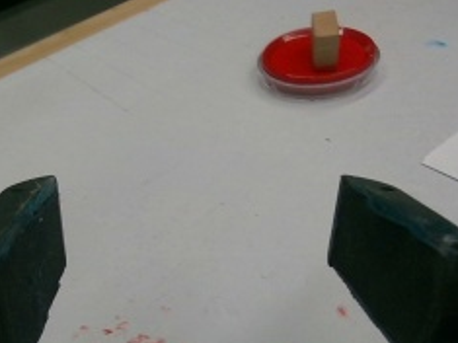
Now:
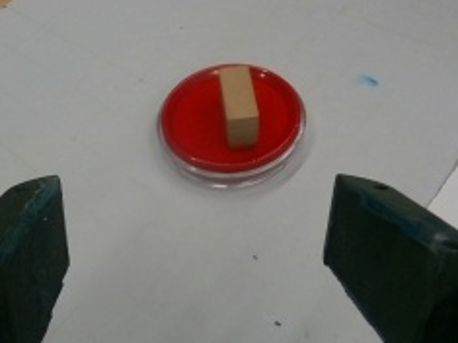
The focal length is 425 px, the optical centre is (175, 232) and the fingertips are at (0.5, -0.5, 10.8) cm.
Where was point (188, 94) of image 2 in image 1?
[286, 42]
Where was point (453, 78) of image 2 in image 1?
out of view
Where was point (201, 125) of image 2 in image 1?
[293, 59]
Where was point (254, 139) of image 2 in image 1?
[334, 61]
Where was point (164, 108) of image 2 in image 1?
[266, 49]
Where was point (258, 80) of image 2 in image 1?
[343, 35]
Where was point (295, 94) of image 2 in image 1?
[373, 44]
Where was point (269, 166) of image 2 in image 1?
[346, 82]
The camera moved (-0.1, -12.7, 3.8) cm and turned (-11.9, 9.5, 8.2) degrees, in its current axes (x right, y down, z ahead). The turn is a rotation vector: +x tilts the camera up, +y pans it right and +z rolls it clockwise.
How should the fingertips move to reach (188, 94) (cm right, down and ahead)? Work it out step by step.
Match in image 1: (286, 42)
Lens distortion: small
Corrected for the turn = (286, 42) rotated by (11.9, -9.5, -8.2) degrees = (185, -81)
Shift in y = -81 − 94 = -175 px
Pixels from centre = -81 − 232 = -313 px
Depth = (focal length × move down − pixels from centre × move ahead) ÷ shift = (425 × (-12.7) − (-313) × 3.8) ÷ (-175) = (-5397.5 − (-1189.4)) ÷ (-175) = -4208.1 ÷ (-175) = 24.0 cm
Right of the camera = (x − centre x) × depth ÷ focal length = (188 − 175) × 24.0 ÷ 425 = 0.7 cm
Down from the camera = (y − centre y) × depth ÷ focal length = (94 − 232) × 24.0 ÷ 425 = -7.8 cm
From the fingertips = (right, down, depth) − fingertips = (0.7, -7.8, 24.0) − (0.5, -0.5, 10.8) = (0.2, -7.3, 13.2) cm
Between the fingers? no
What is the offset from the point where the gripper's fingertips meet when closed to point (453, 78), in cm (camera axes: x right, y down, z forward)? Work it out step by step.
Match in image 1: out of view, so can't triangulate
Depth ≈ 23.9 cm
Right of the camera ≈ 15.8 cm
Down from the camera ≈ -8.8 cm
From the fingertips = (right, down, depth) − fingertips = (15.8, -8.8, 23.9) − (0.5, -0.5, 10.8) = (15.3, -8.3, 13.1) cm
Between the fingers? no
